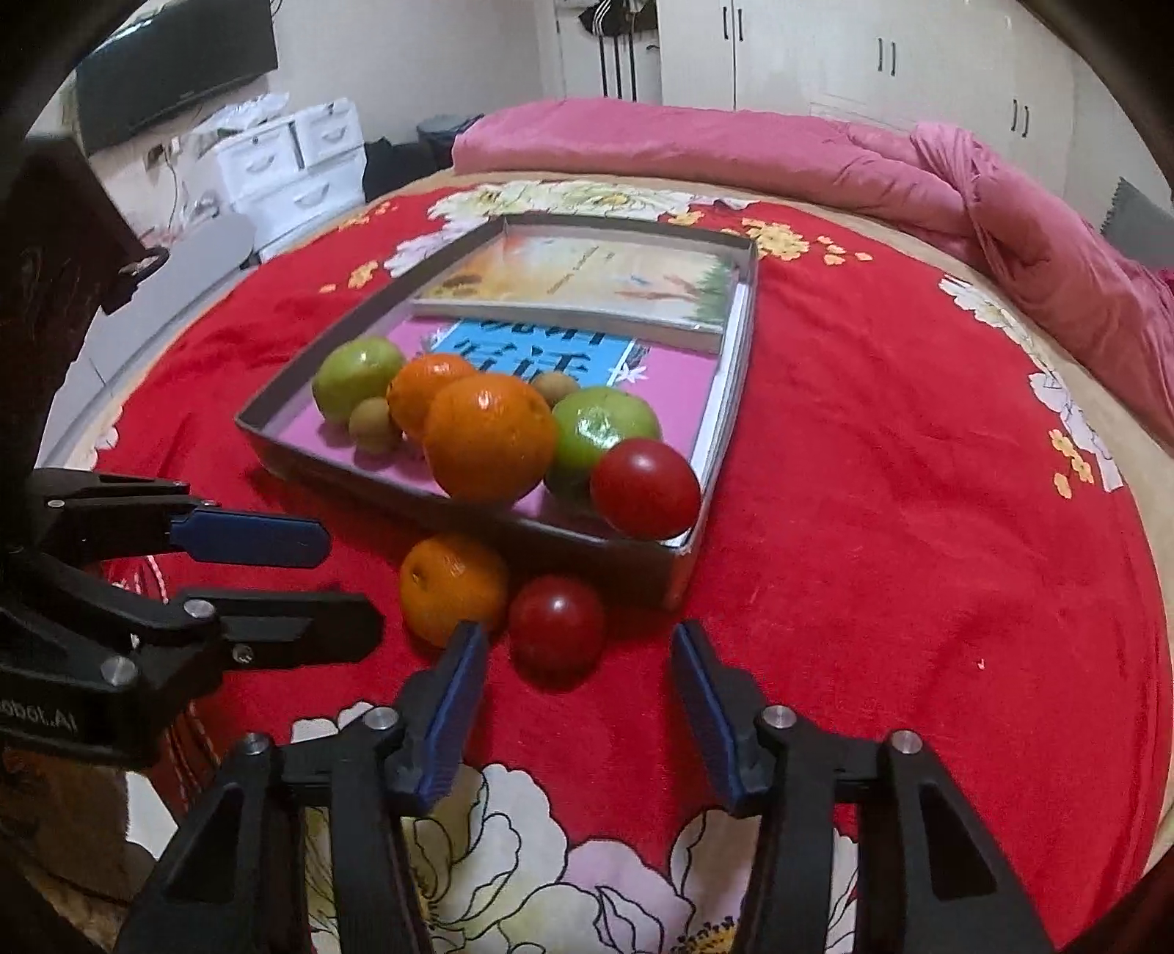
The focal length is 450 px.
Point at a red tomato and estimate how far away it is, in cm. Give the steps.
Location: (558, 624)
Edge pixels: (508, 633), (608, 633)
Size in the image = 608 - 508 = 100 px
Physical size ~ 3.1 cm
Distance = focal length * physical size / size in the image = 450 * 3.1 / 100 = 13.9 cm
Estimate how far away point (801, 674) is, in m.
0.122
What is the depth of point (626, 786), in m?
0.111
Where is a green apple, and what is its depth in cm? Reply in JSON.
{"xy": [602, 433], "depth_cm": 14.3}
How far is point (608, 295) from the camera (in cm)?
25.6
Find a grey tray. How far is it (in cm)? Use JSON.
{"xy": [470, 506], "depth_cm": 13.4}
